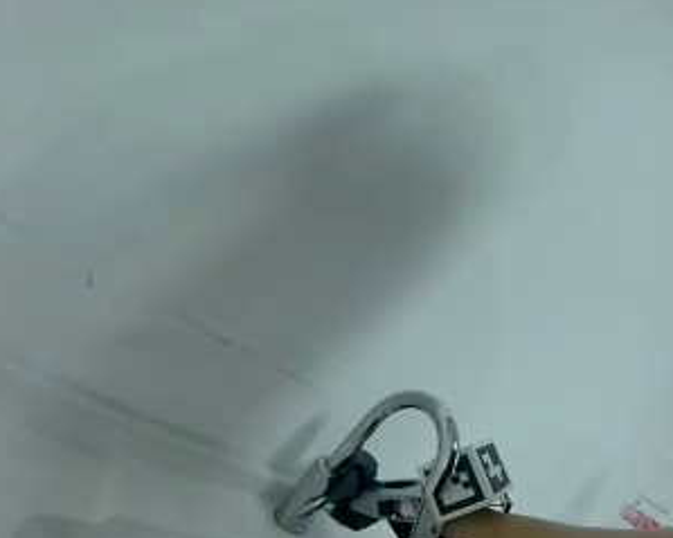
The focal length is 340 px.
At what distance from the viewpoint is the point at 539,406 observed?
2.023ft

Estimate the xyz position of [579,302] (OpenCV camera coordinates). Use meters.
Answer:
(0.501, 0.042, 0.601)

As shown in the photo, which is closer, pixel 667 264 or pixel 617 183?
pixel 617 183

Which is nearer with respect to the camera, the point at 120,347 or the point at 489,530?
the point at 489,530

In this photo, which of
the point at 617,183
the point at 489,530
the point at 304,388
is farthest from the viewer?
the point at 617,183

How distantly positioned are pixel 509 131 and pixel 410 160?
17.5 centimetres

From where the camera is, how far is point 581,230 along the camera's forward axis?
0.561 metres

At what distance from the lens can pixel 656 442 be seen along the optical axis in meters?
1.047

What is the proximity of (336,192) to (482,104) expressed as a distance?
0.243 metres

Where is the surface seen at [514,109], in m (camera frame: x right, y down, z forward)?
(0.244, -0.252, 0.467)

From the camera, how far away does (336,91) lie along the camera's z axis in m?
0.393

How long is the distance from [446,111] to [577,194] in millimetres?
309

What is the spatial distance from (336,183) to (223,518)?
42.4cm

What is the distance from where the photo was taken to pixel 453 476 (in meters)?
0.279

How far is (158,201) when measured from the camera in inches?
14.07

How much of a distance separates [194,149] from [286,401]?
12.50 inches

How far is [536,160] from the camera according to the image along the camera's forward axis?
497 mm

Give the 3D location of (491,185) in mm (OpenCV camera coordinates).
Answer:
(218, -132, 480)

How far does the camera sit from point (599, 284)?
0.614m

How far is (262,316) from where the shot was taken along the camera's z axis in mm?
416

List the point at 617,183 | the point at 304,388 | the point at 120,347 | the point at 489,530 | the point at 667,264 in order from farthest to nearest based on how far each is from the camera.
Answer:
the point at 667,264 → the point at 617,183 → the point at 304,388 → the point at 120,347 → the point at 489,530

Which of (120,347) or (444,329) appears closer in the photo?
(120,347)

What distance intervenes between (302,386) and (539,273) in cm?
44.4
